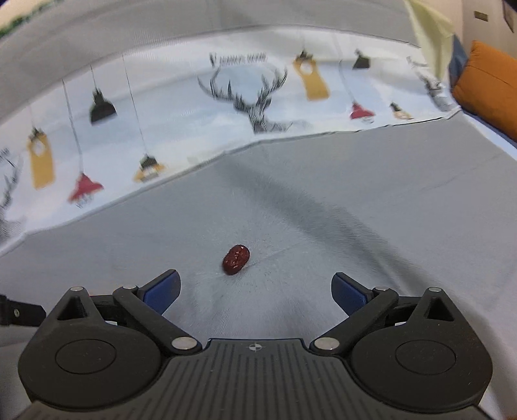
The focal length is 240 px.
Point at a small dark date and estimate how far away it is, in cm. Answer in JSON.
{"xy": [237, 256], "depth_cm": 23.5}
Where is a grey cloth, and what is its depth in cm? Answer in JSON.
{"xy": [412, 207], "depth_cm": 26.1}
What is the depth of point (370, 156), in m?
0.364
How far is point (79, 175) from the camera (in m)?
0.371
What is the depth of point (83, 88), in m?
0.335
